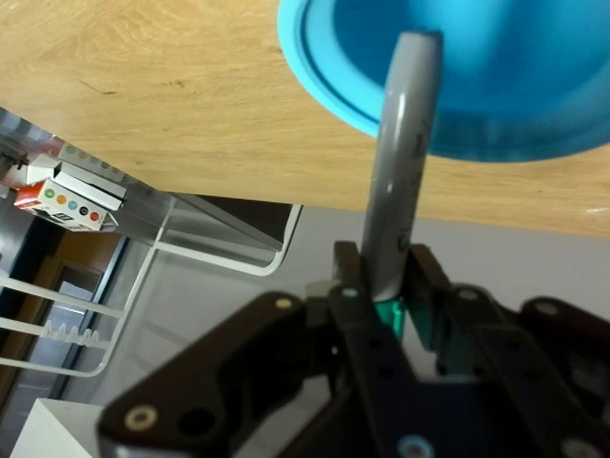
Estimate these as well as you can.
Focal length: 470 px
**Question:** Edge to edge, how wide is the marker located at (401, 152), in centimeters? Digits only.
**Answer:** 1.4

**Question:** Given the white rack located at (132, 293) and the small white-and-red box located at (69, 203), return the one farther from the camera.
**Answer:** white rack

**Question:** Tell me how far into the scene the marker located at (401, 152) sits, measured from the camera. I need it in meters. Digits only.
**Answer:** 0.132

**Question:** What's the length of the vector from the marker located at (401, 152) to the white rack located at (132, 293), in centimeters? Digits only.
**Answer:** 142.7

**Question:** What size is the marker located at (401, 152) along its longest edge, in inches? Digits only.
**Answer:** 3.2

